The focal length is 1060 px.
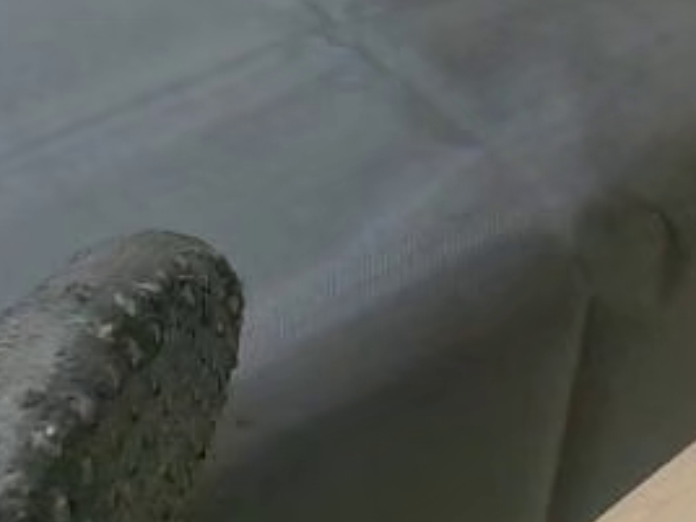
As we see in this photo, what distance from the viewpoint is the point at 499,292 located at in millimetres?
183

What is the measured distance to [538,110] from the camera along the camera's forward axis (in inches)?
8.13

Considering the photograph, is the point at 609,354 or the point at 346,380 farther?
the point at 609,354

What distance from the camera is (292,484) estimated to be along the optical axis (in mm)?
172

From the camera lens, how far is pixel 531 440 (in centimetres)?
20.8

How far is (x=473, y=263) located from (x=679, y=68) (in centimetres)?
7.2

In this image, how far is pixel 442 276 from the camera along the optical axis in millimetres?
182

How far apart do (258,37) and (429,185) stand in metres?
0.05

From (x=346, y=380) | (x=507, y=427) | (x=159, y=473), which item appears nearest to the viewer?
(x=159, y=473)

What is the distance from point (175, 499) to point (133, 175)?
11.1cm

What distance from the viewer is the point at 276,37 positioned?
0.713 ft

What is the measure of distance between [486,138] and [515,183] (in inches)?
0.46

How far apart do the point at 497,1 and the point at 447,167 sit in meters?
0.05

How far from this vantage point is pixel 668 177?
202 mm

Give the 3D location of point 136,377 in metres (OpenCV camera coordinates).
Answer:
(-0.015, 0.008, 0.080)

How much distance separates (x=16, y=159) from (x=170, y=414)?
12.1 cm

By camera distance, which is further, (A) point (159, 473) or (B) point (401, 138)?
(B) point (401, 138)

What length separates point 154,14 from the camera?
0.22m

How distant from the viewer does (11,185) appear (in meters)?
0.19

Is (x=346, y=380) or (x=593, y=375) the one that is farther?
(x=593, y=375)

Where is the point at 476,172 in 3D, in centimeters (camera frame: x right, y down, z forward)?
(2.4, -1.7, 19.6)

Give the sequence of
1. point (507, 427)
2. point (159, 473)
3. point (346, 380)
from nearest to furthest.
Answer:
point (159, 473), point (346, 380), point (507, 427)

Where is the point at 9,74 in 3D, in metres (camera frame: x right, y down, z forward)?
(-0.064, -0.036, 0.209)
